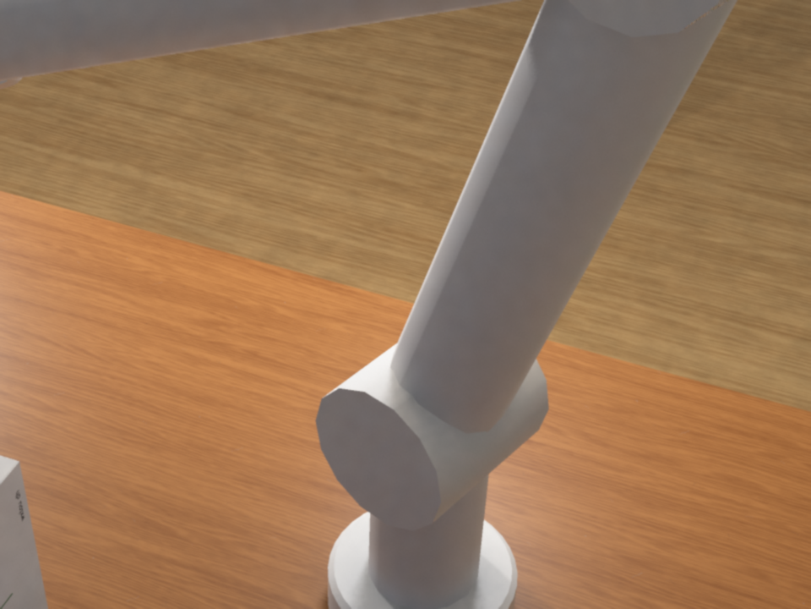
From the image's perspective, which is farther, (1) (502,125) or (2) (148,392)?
(2) (148,392)

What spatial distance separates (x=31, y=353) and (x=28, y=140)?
196.8cm

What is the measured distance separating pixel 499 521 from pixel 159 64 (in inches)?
97.29

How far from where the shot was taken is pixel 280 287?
120.4 cm

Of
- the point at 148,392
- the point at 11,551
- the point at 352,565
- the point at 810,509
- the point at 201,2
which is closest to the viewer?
the point at 201,2

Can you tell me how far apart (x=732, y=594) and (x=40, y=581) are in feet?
1.53

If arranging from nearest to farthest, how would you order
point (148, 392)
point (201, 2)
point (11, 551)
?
point (201, 2), point (11, 551), point (148, 392)

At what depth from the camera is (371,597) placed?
0.89 metres

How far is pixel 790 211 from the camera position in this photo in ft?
9.44

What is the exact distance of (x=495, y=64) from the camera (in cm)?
332.7

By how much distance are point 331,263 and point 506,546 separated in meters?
1.77

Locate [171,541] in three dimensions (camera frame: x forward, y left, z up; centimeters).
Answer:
(97.1, 16.6, -16.8)

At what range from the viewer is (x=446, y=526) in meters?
0.84

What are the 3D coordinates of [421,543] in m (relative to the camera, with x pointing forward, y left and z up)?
(0.848, -0.010, -0.148)

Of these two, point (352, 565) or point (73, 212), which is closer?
point (352, 565)

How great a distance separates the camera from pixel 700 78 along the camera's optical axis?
10.869 ft

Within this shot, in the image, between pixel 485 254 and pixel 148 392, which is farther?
pixel 148 392

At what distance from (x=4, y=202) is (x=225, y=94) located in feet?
6.30

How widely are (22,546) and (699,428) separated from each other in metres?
0.53

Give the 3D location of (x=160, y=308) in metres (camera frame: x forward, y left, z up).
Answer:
(1.175, 0.211, -0.003)

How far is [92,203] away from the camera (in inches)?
110.42

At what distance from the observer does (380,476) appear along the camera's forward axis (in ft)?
2.64

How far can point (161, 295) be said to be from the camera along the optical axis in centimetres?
118.9
